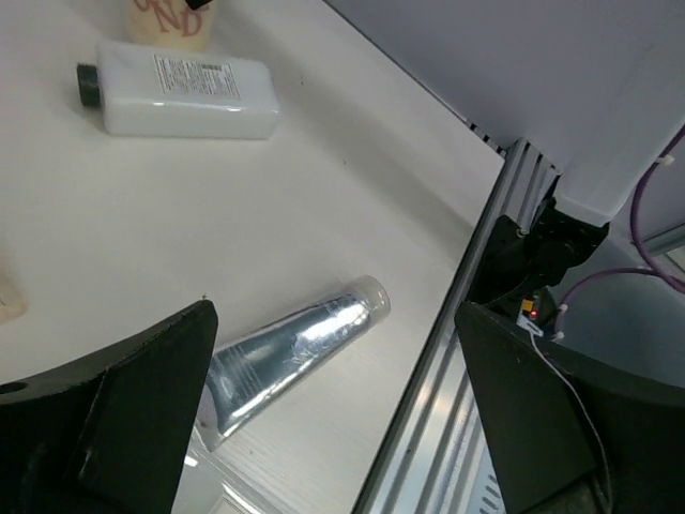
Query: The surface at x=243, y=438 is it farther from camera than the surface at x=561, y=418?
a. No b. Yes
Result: b.
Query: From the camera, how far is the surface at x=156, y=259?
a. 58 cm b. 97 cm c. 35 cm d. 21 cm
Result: c.
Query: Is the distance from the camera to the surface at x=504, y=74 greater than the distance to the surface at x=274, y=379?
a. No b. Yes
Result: b.
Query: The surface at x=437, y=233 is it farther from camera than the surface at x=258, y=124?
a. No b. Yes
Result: b.
